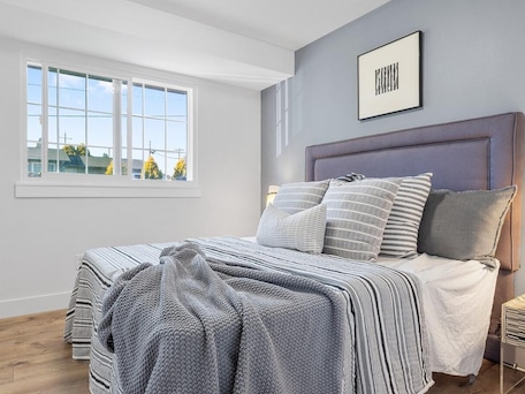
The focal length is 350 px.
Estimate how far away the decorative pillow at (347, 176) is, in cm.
253.1
